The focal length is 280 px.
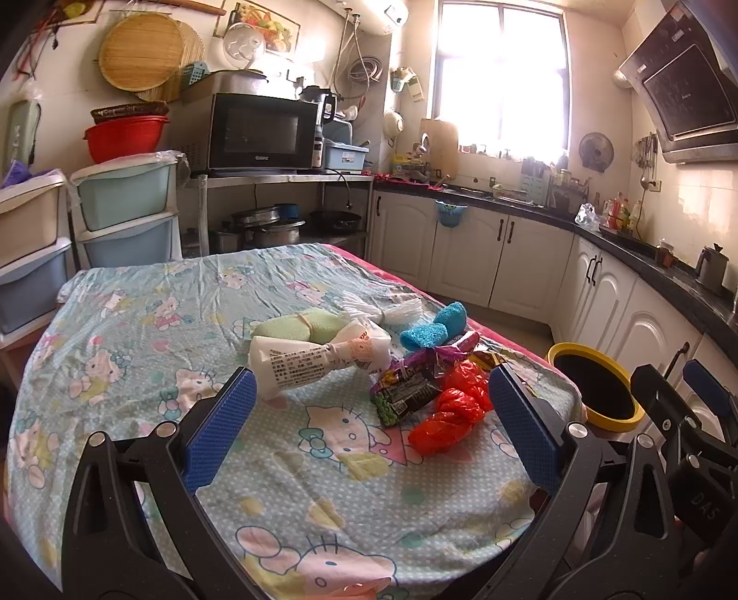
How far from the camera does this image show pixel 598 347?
0.77 meters

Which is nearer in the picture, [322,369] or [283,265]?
[322,369]

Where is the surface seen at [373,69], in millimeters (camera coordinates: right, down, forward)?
(34, -1581, 1541)

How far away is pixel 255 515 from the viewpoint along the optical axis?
16.4 centimetres

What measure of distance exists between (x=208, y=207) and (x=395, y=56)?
5.872ft

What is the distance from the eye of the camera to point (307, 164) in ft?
3.13

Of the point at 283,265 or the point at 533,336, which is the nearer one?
the point at 283,265

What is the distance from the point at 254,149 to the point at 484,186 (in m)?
1.70

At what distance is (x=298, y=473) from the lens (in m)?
0.21

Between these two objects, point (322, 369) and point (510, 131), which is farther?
point (510, 131)

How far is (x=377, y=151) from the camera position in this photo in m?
1.88

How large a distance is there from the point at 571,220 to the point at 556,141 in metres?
0.77

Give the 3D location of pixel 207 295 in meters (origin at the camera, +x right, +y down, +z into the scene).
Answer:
(-0.314, 0.002, 0.494)

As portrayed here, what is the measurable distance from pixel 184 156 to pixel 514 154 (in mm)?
2088

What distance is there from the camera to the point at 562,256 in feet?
4.43

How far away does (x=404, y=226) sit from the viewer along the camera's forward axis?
1.72m

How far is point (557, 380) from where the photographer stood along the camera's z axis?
1.160 ft

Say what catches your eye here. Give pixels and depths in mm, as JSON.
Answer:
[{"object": "blue sponge", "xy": [431, 328], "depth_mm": 382}, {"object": "red plastic bag", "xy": [450, 418], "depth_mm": 240}, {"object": "white printed wrapper", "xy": [314, 358], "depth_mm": 288}, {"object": "white knotted bag", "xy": [383, 312], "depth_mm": 459}, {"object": "green sponge", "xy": [300, 323], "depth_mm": 385}, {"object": "dark snack wrapper", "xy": [404, 393], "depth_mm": 297}]
